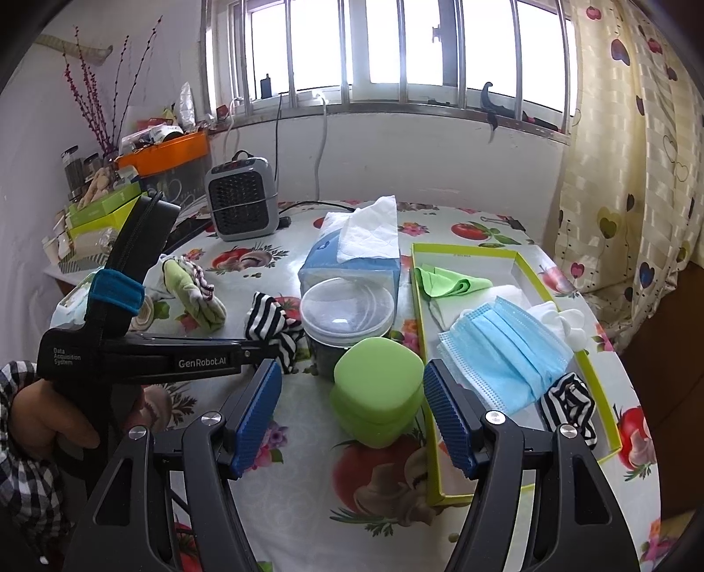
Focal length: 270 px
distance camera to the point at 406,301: 11.4 in.
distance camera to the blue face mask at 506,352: 6.2 in.
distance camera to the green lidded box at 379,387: 5.5 in.
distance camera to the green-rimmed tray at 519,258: 11.8 in.
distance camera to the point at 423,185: 23.8 in.
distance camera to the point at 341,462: 6.2 in.
